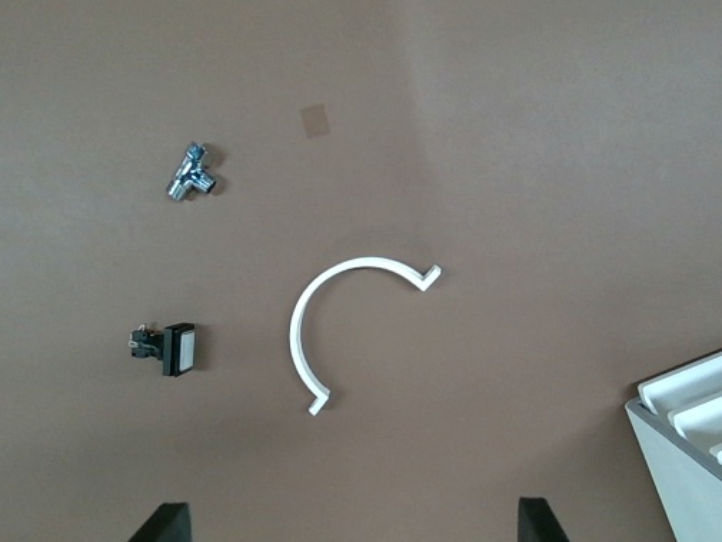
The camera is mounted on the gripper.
the spot at pixel (501, 521) camera depth ... 58.8 cm.
the spot at pixel (671, 123) z distance from camera ... 54.4 cm.
viewer distance to the spot at pixel (325, 376) ... 58.4 cm.
Euclidean the spot at pixel (325, 376)–the spot at pixel (368, 200) ... 18.9 cm.
